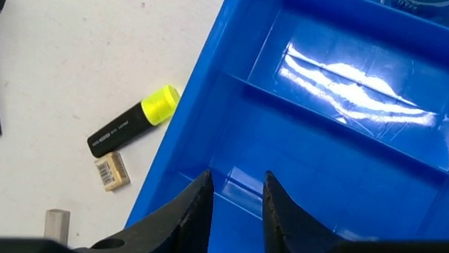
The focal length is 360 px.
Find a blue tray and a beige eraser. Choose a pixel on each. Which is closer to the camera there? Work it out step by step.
Blue tray: at (393, 120), depth ≈ 28.4 cm
Beige eraser: at (111, 166), depth ≈ 34.3 cm
Compare the depths: 28.4 < 34.3
Answer: blue tray
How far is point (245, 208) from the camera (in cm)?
31.5
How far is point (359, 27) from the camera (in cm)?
28.1
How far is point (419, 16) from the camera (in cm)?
24.1
